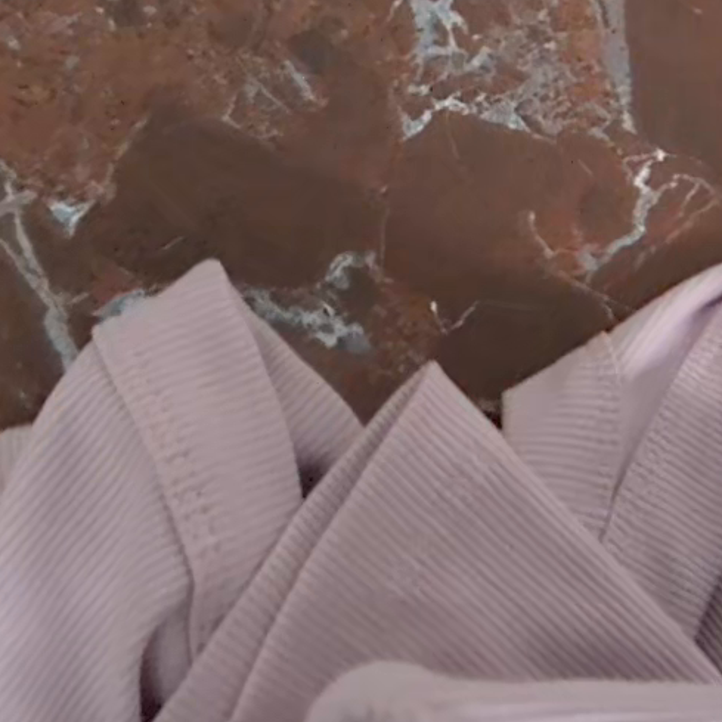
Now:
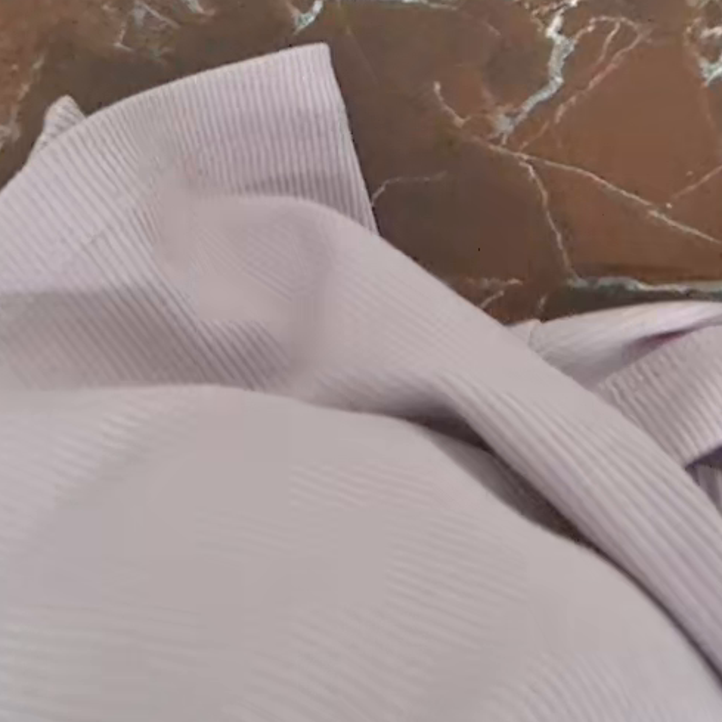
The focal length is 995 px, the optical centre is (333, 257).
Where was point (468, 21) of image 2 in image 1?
[565, 157]
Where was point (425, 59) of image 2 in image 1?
[523, 188]
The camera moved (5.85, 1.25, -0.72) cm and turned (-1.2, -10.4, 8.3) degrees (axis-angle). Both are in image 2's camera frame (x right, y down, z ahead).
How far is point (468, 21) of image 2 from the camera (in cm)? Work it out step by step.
Match in image 1: (565, 157)
Lens distortion: small, but non-square pixels can throw off triangulation
Estimated depth ≈ 21.8 cm
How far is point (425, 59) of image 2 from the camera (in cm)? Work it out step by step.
Match in image 1: (523, 188)
Lens distortion: small, but non-square pixels can throw off triangulation
Estimated depth ≈ 21.7 cm
